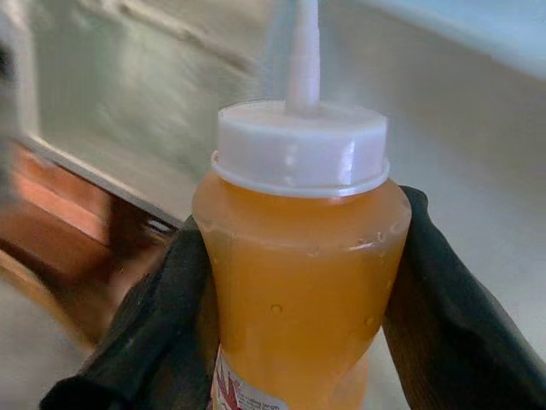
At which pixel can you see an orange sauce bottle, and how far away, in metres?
(299, 282), 0.060 metres

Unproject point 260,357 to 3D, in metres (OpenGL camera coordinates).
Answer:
(-0.003, -0.033, -0.074)

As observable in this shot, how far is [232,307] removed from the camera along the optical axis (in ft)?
0.227

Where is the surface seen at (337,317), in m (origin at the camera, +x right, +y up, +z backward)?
(0.012, -0.022, -0.066)

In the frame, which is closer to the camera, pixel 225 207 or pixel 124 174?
pixel 225 207

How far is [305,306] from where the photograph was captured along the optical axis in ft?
0.208

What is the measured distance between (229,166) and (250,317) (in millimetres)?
30

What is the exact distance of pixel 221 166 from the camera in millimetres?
65

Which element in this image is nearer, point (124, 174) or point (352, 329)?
point (352, 329)

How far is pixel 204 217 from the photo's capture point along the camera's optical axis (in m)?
0.066

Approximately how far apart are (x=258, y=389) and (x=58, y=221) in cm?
69.2

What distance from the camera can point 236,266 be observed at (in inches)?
2.48

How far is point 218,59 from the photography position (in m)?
0.479

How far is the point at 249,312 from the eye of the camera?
6.8 cm

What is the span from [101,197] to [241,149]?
0.598 metres

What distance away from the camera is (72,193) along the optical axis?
602 mm

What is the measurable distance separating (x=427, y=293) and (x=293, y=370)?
0.034m
